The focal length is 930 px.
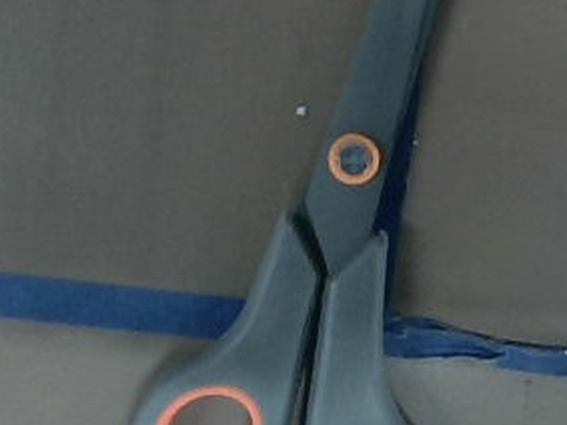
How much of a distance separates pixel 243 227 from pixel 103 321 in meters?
0.036

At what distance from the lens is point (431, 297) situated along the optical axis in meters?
0.201

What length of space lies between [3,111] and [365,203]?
7.6 centimetres

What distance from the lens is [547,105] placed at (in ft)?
0.623

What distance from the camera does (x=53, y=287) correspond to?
0.675 ft

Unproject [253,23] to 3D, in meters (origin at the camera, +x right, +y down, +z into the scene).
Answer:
(-0.006, -0.039, 0.191)

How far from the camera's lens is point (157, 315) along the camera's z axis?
206 millimetres

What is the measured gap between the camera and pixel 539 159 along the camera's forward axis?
19.3 centimetres

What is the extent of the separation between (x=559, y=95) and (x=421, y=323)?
0.190 feet

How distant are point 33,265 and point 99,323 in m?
0.018

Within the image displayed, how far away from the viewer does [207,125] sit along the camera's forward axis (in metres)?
0.196

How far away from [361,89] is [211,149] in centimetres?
3.4

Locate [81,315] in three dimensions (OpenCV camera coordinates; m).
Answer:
(-0.042, 0.022, 0.207)

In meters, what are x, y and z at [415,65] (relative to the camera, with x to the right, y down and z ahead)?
(0.027, -0.030, 0.189)

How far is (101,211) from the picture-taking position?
0.201m

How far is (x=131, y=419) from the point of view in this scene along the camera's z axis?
0.212m

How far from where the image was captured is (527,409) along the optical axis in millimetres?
205
